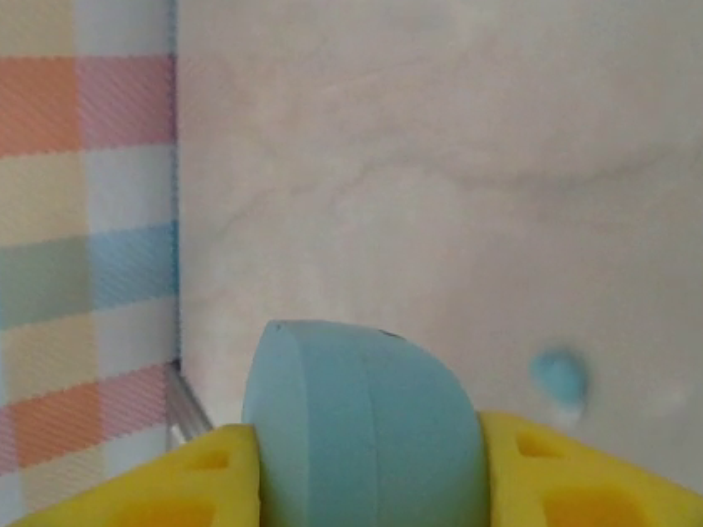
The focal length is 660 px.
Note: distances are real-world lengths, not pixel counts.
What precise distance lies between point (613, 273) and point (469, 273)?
75 millimetres

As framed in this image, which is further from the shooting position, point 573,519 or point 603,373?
point 603,373

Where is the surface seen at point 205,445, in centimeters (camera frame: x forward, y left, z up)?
(8.4, 1.8, -2.3)

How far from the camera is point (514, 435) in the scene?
0.09 m

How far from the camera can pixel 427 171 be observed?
303mm

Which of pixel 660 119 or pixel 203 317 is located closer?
pixel 660 119

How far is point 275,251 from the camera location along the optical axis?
1.510ft

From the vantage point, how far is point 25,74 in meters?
0.56

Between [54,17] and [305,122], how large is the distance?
0.31m

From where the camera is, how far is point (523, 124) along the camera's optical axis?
24.9 centimetres

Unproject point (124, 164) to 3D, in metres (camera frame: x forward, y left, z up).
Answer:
(0.642, 0.223, 0.098)

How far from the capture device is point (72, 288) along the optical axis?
0.67m

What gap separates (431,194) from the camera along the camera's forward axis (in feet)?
1.00

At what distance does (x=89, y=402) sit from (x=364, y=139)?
0.53 metres

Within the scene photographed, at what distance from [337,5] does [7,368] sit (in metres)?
0.52

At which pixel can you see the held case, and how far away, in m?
[367,477], 0.079 m

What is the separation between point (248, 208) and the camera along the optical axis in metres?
0.49

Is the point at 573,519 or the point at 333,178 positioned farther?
the point at 333,178
